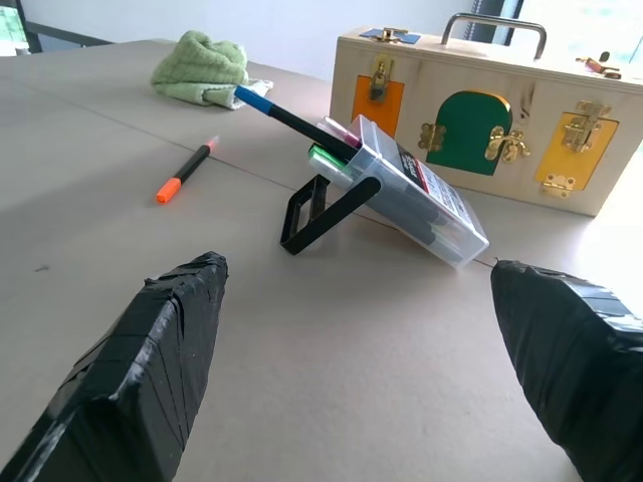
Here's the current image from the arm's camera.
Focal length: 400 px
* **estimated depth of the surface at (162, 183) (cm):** 38.6
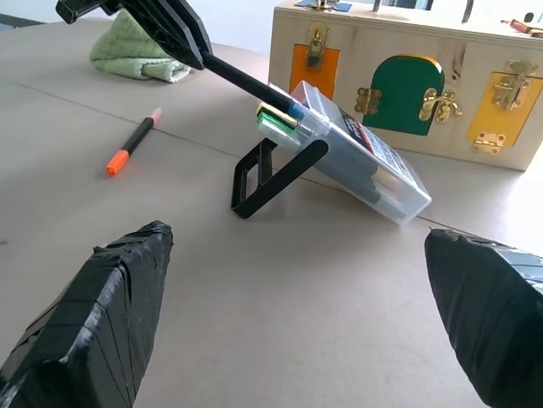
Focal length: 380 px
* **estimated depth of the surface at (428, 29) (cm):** 37.2
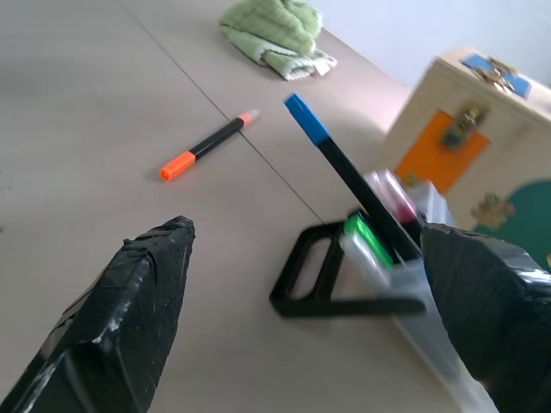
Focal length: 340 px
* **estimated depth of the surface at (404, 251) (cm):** 17.1
